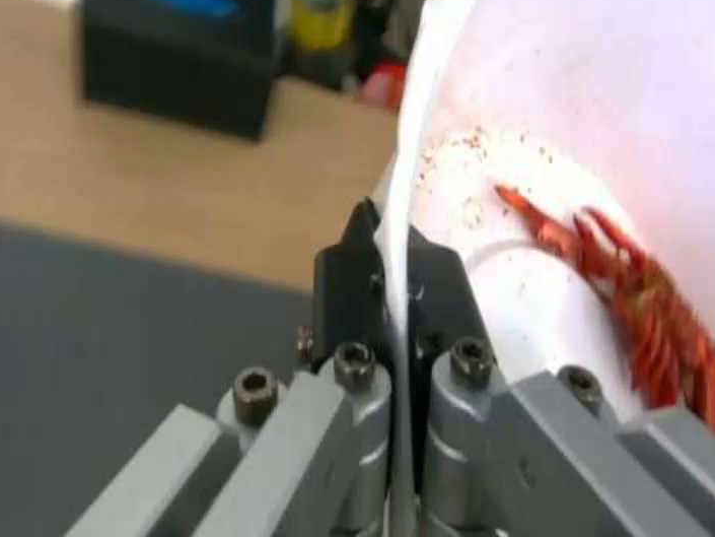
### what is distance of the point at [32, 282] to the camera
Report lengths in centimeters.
42.7

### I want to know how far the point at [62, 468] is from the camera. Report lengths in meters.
0.373

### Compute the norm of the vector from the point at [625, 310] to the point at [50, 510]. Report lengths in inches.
15.3

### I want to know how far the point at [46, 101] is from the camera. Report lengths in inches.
20.6

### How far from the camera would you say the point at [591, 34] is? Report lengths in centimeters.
19.6

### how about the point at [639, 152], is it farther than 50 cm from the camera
no

